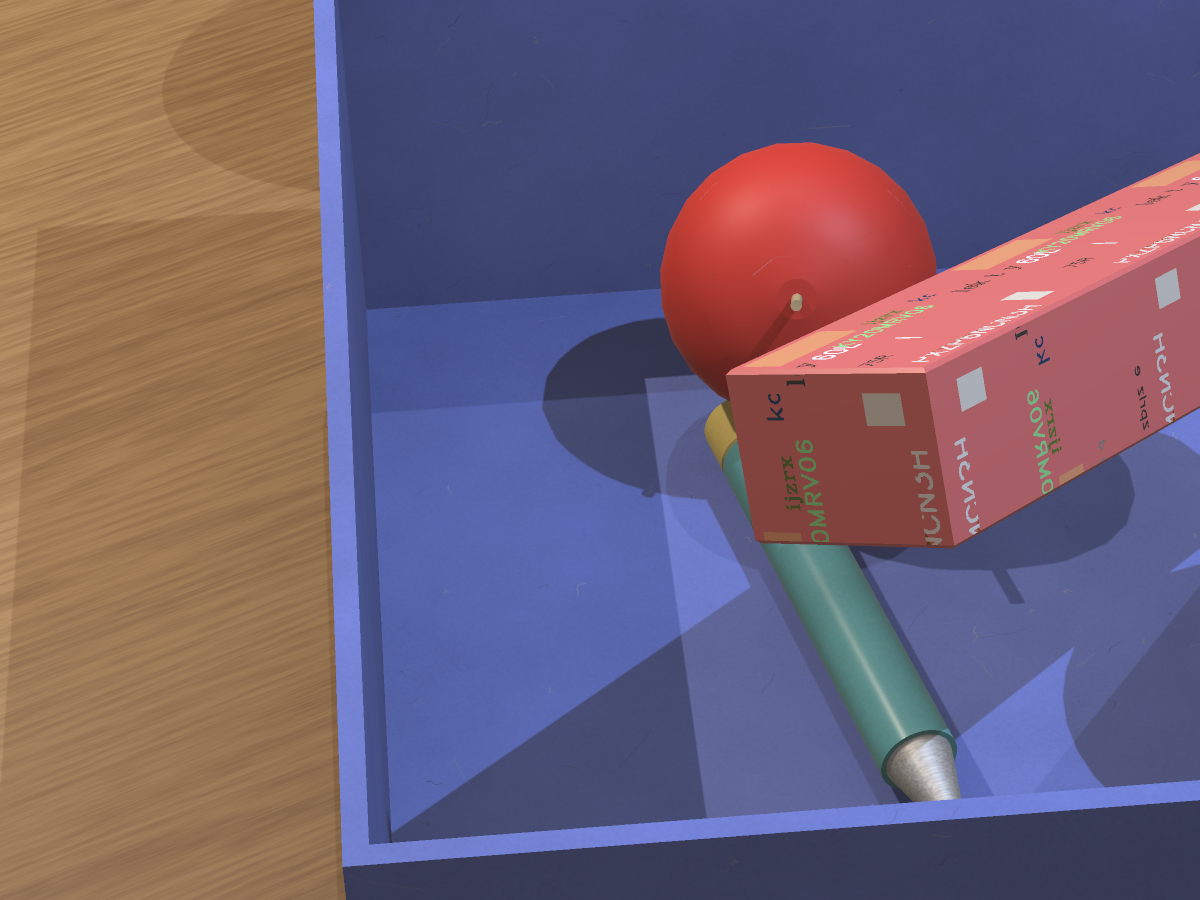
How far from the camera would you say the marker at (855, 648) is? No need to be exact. Roughly 77 centimetres.
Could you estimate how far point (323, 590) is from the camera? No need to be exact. Roughly 82 centimetres.
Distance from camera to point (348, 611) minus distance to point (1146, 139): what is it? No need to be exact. Roughly -24 centimetres.
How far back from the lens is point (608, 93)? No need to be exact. Roughly 85 centimetres.
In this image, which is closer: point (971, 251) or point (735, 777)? Point (735, 777).
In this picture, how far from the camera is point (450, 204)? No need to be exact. Roughly 87 centimetres.
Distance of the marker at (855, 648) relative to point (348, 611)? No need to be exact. Roughly 17 centimetres.
